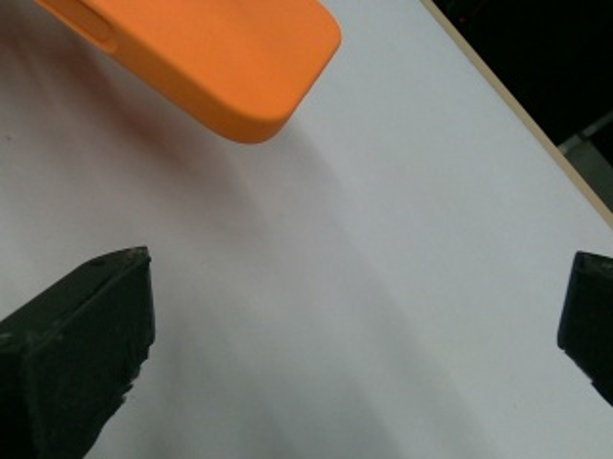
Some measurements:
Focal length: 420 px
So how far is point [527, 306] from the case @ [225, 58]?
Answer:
0.206 m
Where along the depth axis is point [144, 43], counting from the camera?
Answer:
0.093 m
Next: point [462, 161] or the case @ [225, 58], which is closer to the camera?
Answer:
the case @ [225, 58]
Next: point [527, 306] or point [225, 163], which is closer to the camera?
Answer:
point [225, 163]
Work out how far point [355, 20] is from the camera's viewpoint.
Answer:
0.309 m
